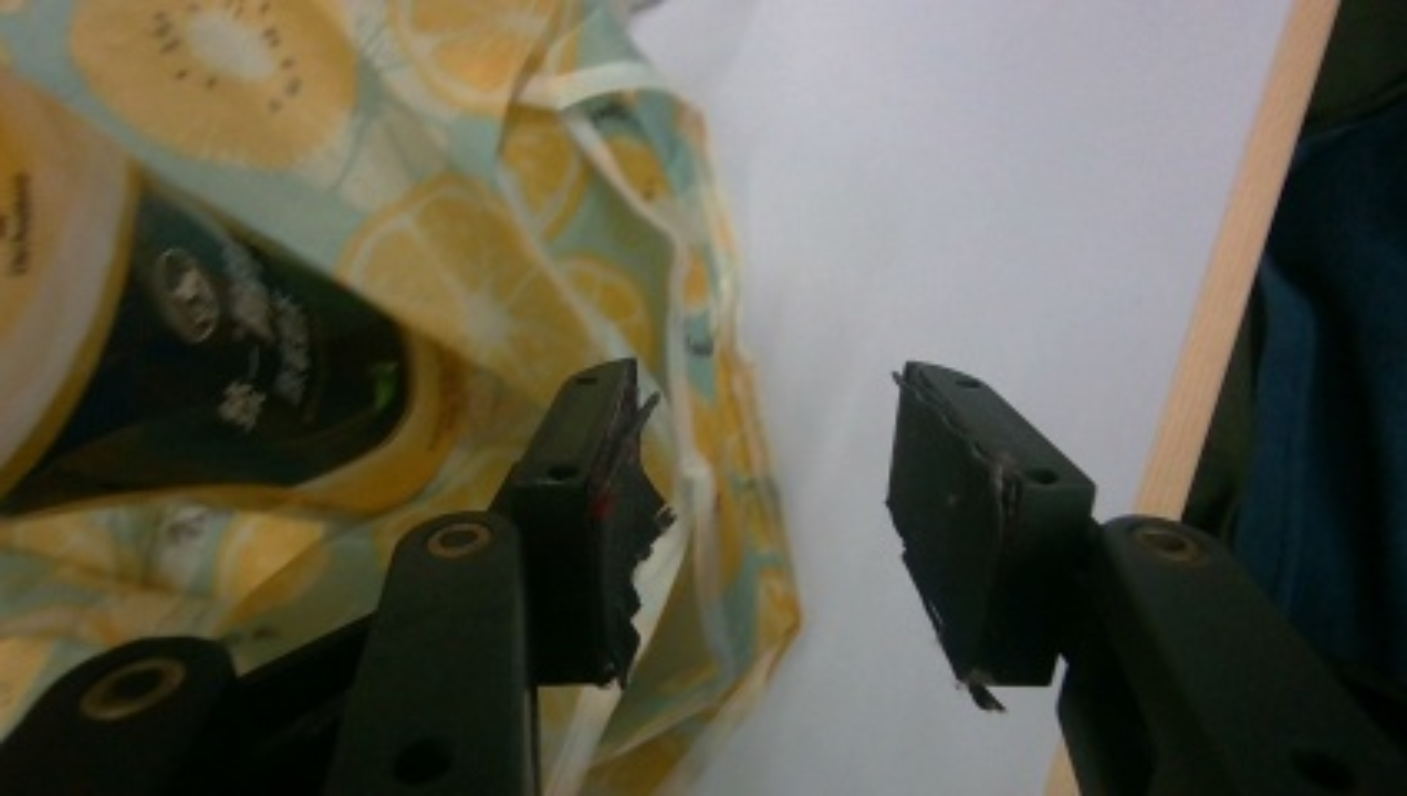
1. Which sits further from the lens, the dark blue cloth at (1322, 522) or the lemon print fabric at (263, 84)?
dark blue cloth
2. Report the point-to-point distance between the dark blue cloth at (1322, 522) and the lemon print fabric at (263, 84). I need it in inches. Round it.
13
